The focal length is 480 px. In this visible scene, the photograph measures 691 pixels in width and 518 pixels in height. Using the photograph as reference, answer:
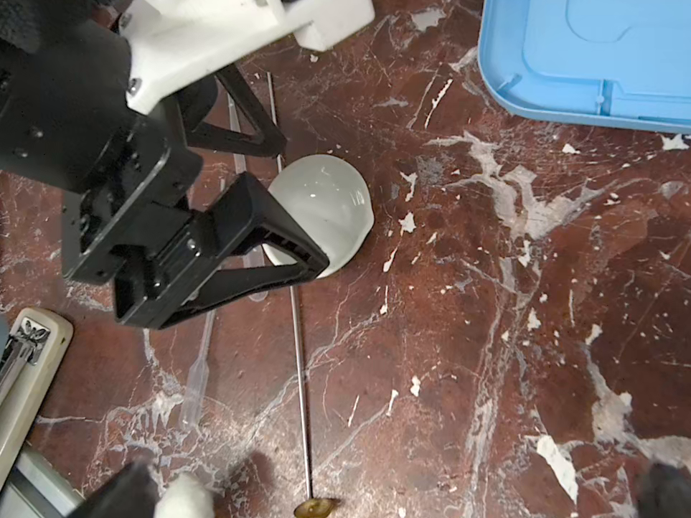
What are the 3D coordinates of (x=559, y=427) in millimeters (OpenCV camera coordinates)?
(101, 73, 228)

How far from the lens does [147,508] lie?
3.99 inches

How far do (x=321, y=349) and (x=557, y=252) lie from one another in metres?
0.136

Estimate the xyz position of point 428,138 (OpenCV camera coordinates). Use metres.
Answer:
(0.049, -0.067, 0.277)

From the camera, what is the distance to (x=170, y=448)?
0.303 metres

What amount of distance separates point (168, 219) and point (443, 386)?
15.4cm

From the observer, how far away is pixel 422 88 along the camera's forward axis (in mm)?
284

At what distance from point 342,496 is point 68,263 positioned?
167mm

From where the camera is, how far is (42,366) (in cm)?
33.3

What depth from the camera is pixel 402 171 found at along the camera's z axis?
0.916 feet

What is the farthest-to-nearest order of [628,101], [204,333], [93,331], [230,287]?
[93,331] > [204,333] > [628,101] > [230,287]

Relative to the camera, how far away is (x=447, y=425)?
0.248 m

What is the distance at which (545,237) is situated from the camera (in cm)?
24.4

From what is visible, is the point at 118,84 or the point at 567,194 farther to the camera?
the point at 567,194

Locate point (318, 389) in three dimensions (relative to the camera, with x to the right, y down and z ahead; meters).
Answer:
(-0.013, 0.065, 0.276)

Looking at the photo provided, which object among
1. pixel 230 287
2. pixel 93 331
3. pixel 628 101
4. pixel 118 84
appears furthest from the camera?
pixel 93 331

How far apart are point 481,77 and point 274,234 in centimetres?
16.2

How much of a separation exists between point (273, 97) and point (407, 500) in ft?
0.774

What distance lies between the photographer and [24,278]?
37.1 centimetres

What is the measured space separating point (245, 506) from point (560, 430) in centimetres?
16.8

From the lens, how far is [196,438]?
297 mm
